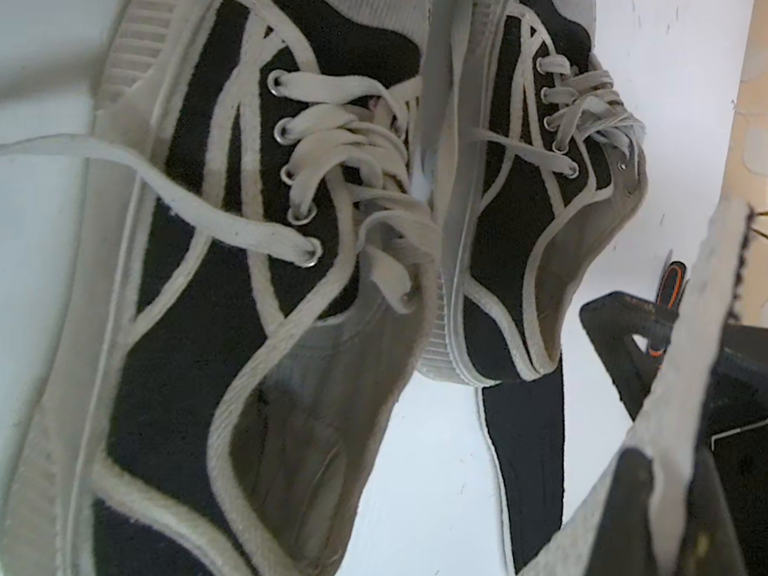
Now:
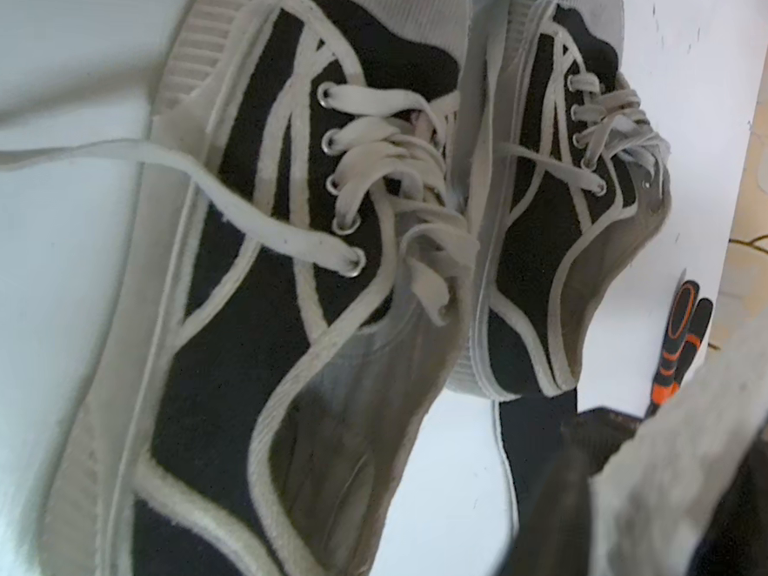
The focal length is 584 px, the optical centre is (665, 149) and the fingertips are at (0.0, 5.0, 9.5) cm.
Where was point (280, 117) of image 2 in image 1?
[228, 107]
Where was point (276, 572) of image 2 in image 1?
[243, 566]
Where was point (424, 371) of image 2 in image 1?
[392, 359]
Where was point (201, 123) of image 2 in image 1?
[145, 115]
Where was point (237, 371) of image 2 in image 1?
[192, 366]
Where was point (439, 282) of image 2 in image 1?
[400, 270]
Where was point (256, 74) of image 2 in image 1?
[200, 63]
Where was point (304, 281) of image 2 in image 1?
[258, 273]
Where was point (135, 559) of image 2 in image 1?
[96, 559]
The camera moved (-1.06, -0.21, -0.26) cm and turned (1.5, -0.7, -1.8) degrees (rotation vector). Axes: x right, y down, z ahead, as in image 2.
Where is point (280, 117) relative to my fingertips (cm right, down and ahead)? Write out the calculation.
Match in image 1: (228, 107)
Lens distortion: small
Without the rotation = (228, 107) rotated by (-1.5, 0.7, 1.8) degrees = (241, 109)
Disparity in x = 241 - 280 = -39 px
Pixels from centre = 241 - 665 = -424 px
Depth = (focal length * move right - pixels from centre * move ahead) / disparity = (584 * (-1.06) - (-424) * (-0.26)) / (-39) = (-619.04 - 110.24) / (-39) = -729.28 / (-39) = 18.7 cm
Right of the camera = (x - centre x) * depth / focal length = (280 - 665) * 18.7 / 584 = -12.3 cm
Down from the camera = (y - centre y) * depth / focal length = (117 - 149) * 18.7 / 584 = -1.0 cm
From the fingertips = (right, down, depth) - fingertips = (-12.3, -1.0, 18.7) - (0.0, 5.0, 9.5) = (-12.3, -6.0, 9.2) cm
Between the fingers? no
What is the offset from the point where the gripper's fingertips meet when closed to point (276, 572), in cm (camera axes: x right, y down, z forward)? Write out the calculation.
Match in image 1: (243, 566)
Lens distortion: small
Without the rotation = (243, 566) rotated by (-1.5, 0.7, 1.8) degrees = (233, 572)
Disparity in x = 233 - 276 = -43 px
Pixels from centre = 233 - 665 = -432 px
Depth = (focal length * move right - pixels from centre * move ahead) / disparity = (584 * (-1.06) - (-432) * (-0.26)) / (-43) = (-619.04 - 112.32) / (-43) = -731.36 / (-43) = 17.0 cm
Right of the camera ≈ -11.4 cm
Down from the camera ≈ 11.6 cm
From the fingertips = (right, down, depth) - fingertips = (-11.4, 11.6, 17.0) - (0.0, 5.0, 9.5) = (-11.4, 6.6, 7.5) cm
Between the fingers? no
